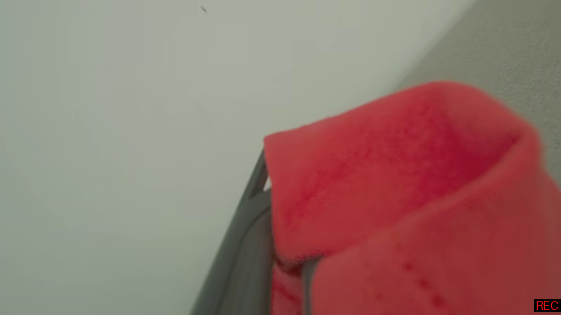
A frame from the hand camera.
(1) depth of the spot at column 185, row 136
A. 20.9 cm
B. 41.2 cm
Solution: B
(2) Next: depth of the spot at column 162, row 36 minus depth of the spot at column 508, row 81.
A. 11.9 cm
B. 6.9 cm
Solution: B
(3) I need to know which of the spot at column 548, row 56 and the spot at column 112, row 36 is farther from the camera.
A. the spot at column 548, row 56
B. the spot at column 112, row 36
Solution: B
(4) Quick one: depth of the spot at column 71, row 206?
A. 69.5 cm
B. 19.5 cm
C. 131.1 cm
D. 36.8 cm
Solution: D
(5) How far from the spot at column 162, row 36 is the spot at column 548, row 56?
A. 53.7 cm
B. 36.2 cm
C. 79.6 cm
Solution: B
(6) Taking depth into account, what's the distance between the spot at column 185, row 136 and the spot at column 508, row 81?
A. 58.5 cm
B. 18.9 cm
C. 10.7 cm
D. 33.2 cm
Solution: D
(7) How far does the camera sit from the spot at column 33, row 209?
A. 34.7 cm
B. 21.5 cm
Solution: A
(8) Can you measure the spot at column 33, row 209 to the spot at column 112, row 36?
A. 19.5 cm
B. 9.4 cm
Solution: A
